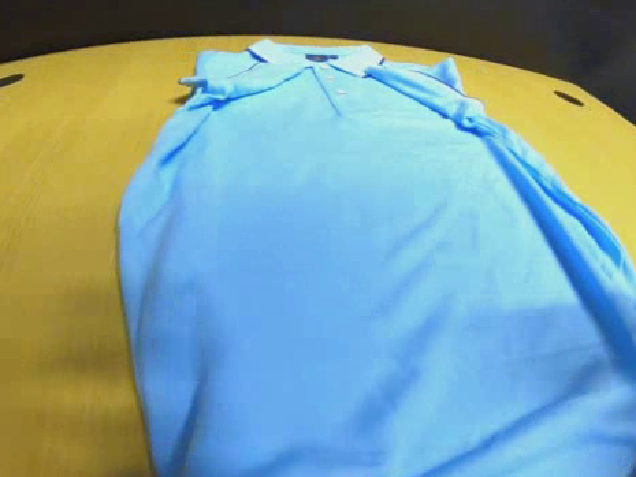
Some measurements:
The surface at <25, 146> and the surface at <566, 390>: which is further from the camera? surface at <25, 146>
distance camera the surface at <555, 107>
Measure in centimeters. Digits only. 51.5
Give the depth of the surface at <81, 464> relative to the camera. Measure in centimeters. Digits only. 12.0
